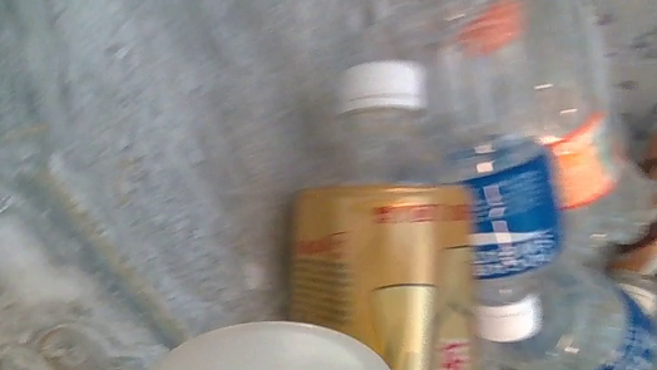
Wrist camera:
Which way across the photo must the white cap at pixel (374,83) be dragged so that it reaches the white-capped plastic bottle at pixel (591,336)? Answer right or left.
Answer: right
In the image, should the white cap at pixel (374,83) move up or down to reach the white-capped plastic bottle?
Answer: down
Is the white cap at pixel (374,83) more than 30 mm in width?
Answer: no
